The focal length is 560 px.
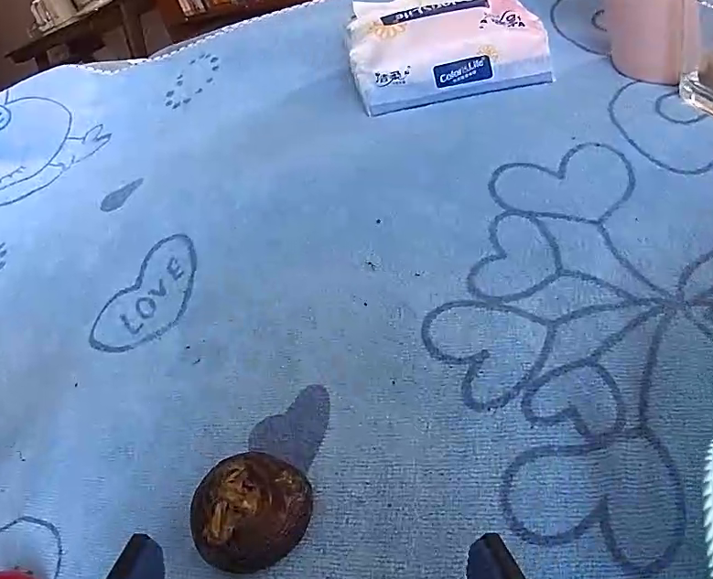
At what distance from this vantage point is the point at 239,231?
298mm

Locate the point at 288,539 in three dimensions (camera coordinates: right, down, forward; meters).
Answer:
(-0.020, 0.076, 0.160)

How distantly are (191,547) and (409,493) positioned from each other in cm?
7.9

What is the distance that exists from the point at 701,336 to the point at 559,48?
278mm

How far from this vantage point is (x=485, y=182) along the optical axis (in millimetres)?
276

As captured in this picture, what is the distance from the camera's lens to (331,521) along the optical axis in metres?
0.173

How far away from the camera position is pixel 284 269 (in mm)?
268

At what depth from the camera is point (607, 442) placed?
0.167 meters

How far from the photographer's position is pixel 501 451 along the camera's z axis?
17.6 centimetres

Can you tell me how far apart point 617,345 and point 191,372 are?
0.575 feet

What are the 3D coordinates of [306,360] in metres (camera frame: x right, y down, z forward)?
(-0.020, 0.029, 0.225)

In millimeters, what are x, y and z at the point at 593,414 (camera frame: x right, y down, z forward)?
(81, 39, 176)

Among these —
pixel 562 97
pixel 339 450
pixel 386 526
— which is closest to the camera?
pixel 386 526

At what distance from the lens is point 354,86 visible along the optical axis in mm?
393

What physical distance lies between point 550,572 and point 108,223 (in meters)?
0.328

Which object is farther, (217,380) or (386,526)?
(217,380)

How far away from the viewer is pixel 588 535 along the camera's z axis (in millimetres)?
148

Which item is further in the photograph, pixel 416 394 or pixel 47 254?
pixel 47 254

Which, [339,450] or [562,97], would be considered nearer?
[339,450]

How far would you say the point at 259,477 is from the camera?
0.556ft

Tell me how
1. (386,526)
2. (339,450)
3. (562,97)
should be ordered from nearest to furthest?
(386,526) → (339,450) → (562,97)

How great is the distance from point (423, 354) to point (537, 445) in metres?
0.058

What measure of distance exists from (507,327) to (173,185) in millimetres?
244
